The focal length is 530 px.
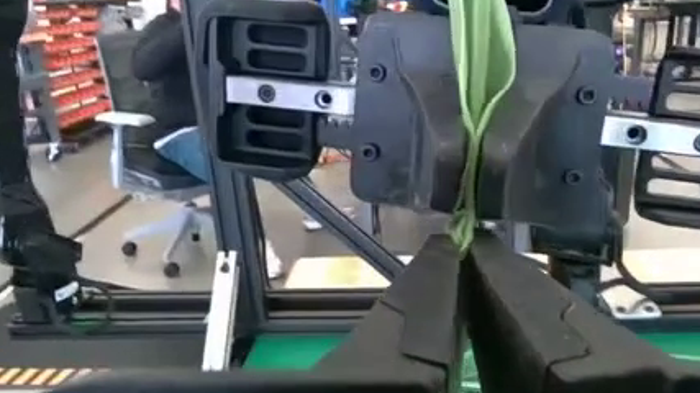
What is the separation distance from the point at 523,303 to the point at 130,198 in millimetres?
3606

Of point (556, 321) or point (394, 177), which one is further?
point (394, 177)

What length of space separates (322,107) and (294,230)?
250.0 cm

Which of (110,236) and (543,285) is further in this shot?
(110,236)

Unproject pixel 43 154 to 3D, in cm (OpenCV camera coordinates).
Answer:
(-229.5, -32.2, 420.9)

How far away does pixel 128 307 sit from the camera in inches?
26.34

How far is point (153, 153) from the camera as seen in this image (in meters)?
2.43

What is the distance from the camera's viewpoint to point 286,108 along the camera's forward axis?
0.18 metres

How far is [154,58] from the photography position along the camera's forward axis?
2069mm

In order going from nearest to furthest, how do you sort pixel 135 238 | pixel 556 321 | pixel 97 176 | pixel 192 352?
pixel 556 321
pixel 192 352
pixel 135 238
pixel 97 176

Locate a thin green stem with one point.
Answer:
[474, 30]

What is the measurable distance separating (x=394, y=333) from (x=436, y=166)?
5.8cm

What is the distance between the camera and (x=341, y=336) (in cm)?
58.7

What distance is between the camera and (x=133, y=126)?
2.44 metres

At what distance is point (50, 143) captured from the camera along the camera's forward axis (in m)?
4.13

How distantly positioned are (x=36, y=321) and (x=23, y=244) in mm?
103

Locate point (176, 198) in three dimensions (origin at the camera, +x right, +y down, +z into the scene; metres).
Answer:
(-0.770, 0.007, 2.467)

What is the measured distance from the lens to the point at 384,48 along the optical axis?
0.500 ft
